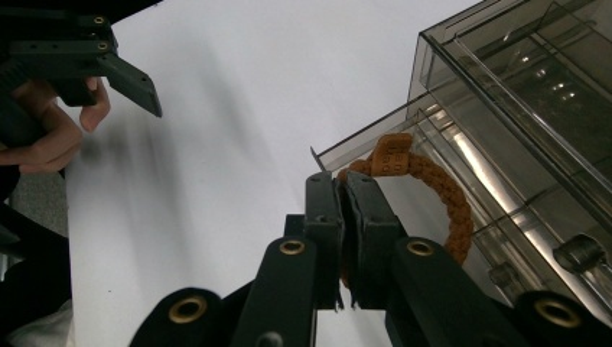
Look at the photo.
Input: Depth check: is the point at x=526, y=44 in front of the point at x=358, y=272 from the camera's point of view?
Output: No.
Input: How far from the point at x=260, y=67 is the point at x=358, y=272?
Output: 10.0 inches.
Input: depth check: the point at x=136, y=136 vs the point at x=127, y=90, which is farther
Output: The point at x=136, y=136.
